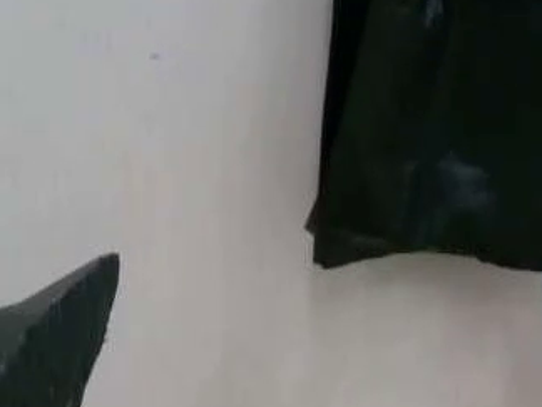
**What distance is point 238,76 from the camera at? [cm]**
51.3 cm

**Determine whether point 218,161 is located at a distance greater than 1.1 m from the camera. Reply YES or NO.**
NO

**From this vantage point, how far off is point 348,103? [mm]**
463 mm

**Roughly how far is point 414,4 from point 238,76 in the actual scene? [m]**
0.162 m

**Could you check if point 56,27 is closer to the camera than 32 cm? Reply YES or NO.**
NO

